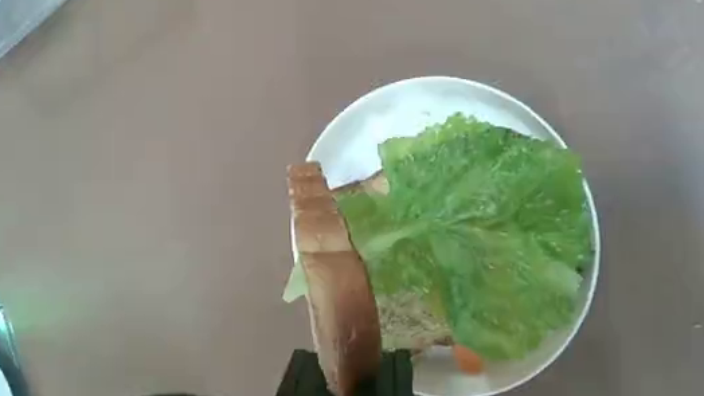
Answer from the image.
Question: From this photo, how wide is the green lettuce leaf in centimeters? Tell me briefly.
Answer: About 9 cm across.

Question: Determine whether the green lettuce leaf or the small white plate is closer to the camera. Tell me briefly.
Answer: The green lettuce leaf is nearer.

